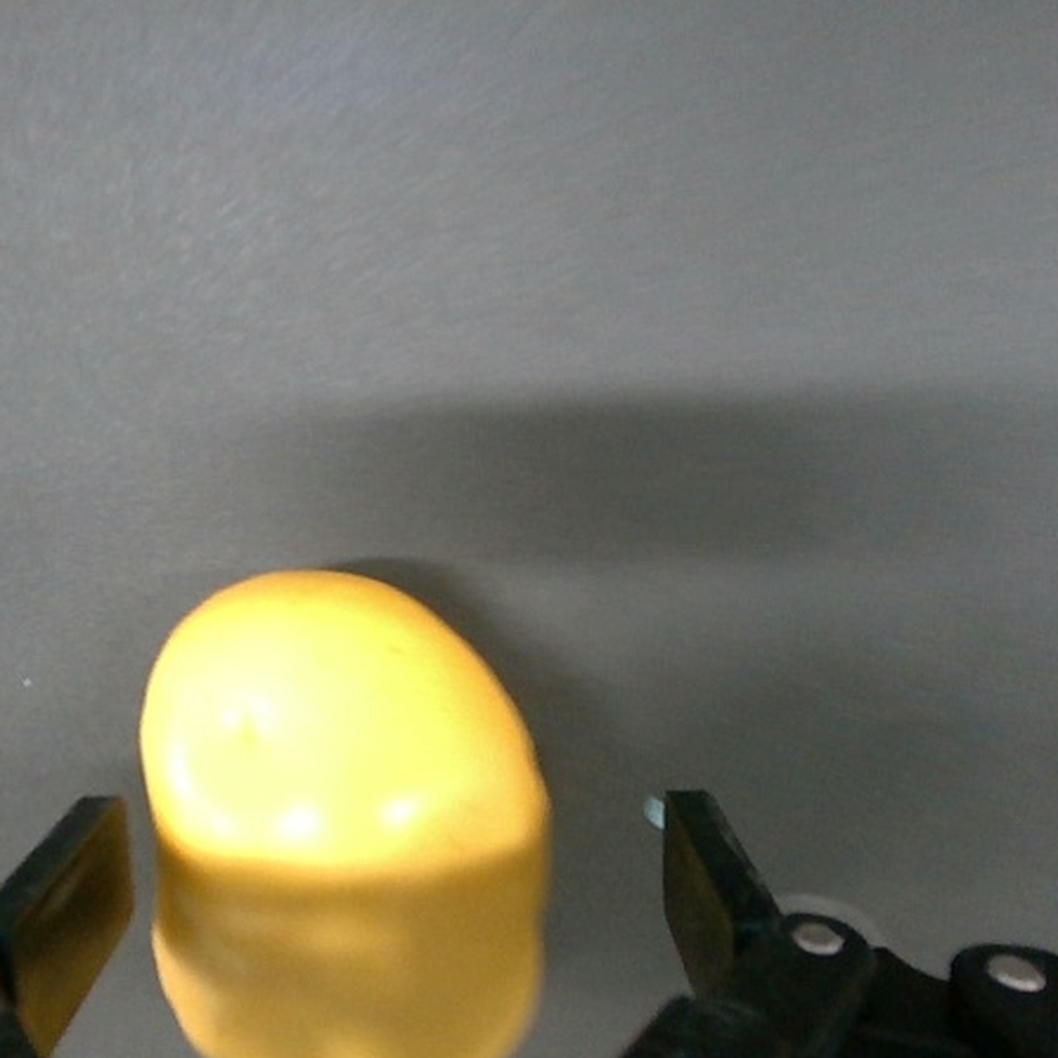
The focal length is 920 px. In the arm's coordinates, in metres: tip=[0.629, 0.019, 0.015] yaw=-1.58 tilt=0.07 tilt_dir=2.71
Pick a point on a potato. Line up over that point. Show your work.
Potato: pixel (344, 808)
Going straight down, the gripper lands at: (399, 854)
Gap right in the picture ≈ -0.004 m
Gap up in the picture ≈ 0.026 m
Picture right, in the arm's axes = (cos(yaw), sin(yaw)) = (cos(-1.58), sin(-1.58)) = (-0.009, -1.000)
Picture up, in the arm's axes = (-sin(yaw), cos(yaw)) = (1.000, -0.009)
Move = gap right × picture right + gap up × picture up = -0.004 × (-0.009, -1.000) + 0.026 × (1.000, -0.009) = (0.026, 0.004) m
Target = tip + move = (0.629, 0.019) + (0.026, 0.004) = (0.655, 0.023) m
Distance to move = √(0.026² + 0.004²) = 0.026 m
Lined up to begin with (within 0.02 m)? 0.026 ≥ 0.02, so no
